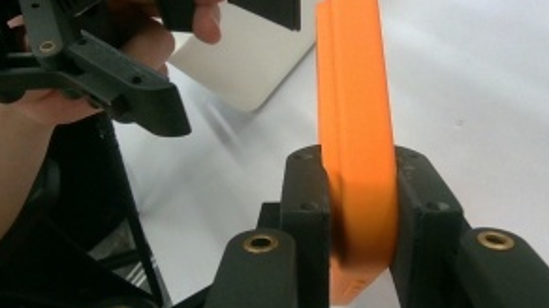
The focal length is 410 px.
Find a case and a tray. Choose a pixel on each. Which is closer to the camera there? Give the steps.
Case: at (358, 141), depth ≈ 10.1 cm
Tray: at (254, 68), depth ≈ 33.9 cm
Depths: 10.1 < 33.9
Closer: case
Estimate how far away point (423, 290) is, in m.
0.086
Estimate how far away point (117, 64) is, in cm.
12.3
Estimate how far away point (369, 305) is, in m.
0.238
